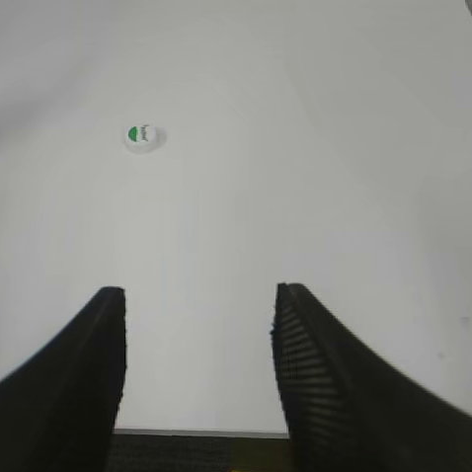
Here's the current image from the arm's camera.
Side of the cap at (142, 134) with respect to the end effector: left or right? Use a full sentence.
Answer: To line up with the cap at (142, 134), the gripper must shift left.
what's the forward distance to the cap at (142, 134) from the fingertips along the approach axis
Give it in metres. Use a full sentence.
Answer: Looking down the gripper's axis, the fingertips are behind the cap at (142, 134) by 0.355 metres.
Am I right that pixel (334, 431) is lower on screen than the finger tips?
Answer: Yes.
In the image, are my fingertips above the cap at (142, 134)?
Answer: No.
